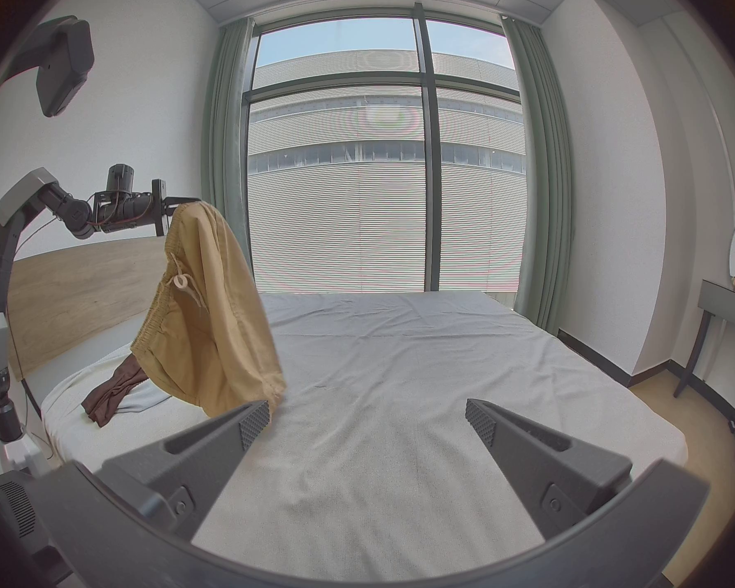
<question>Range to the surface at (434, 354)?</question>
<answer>67.6 cm</answer>
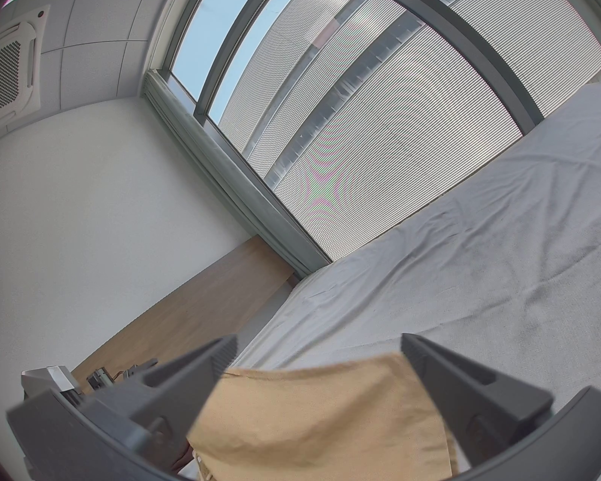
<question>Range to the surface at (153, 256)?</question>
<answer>101.2 cm</answer>
